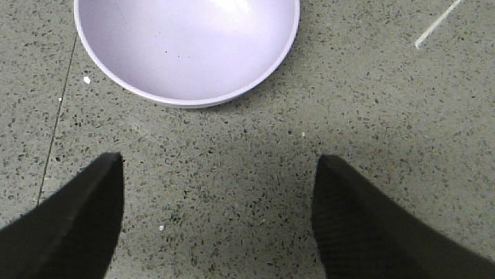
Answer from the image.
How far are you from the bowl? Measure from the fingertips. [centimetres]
20.2 cm.

